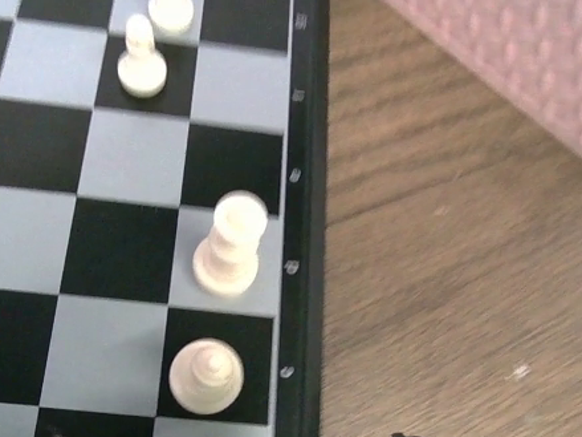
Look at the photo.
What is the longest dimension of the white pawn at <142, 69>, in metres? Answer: 0.025 m
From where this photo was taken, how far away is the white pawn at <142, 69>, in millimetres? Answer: 166 mm
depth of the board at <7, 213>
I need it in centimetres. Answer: 15.5 cm
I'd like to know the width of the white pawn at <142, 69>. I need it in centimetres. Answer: 1.3 cm
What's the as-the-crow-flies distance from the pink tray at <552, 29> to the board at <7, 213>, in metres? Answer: 0.192 m
